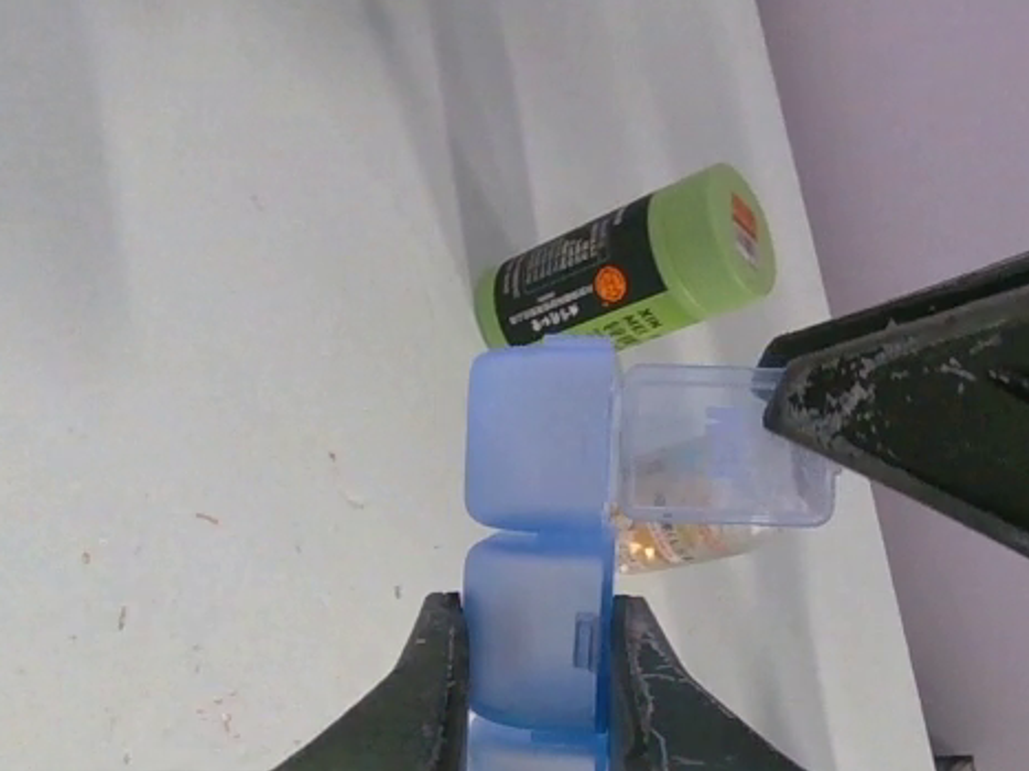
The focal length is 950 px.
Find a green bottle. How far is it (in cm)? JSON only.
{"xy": [664, 265], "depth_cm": 32.7}
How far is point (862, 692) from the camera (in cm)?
61.9
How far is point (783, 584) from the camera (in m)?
0.554
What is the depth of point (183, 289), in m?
0.271
